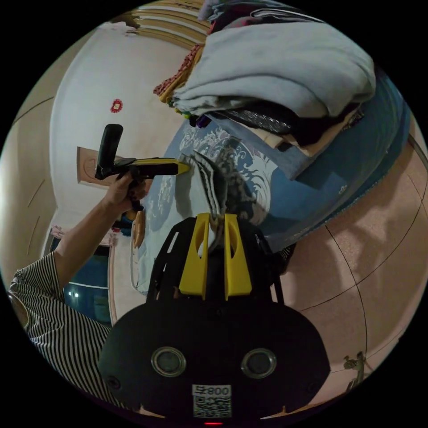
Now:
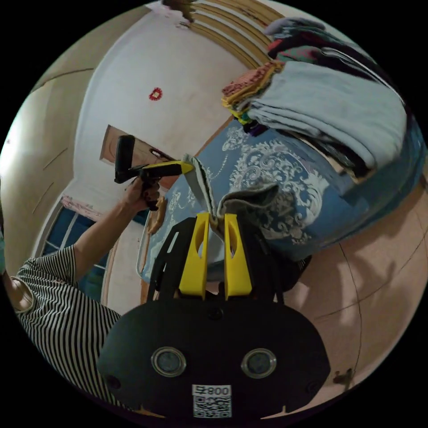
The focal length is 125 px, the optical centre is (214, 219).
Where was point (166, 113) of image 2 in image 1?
[131, 121]
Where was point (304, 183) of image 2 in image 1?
[249, 170]
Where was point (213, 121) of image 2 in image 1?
[179, 118]
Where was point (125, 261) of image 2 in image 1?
[125, 276]
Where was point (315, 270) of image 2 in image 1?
[303, 255]
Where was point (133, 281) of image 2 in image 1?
[138, 294]
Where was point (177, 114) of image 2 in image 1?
[142, 120]
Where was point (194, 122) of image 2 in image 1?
[161, 124]
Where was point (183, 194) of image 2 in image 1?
[154, 202]
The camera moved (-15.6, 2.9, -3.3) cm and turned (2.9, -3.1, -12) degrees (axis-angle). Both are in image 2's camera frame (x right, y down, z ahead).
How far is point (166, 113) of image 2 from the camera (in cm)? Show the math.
In image 1: (131, 121)
Lens distortion: too large to triangulate
Depth: about 201.4 cm
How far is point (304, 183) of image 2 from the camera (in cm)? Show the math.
In image 1: (249, 170)
Lens distortion: too large to triangulate
Depth: about 31.8 cm
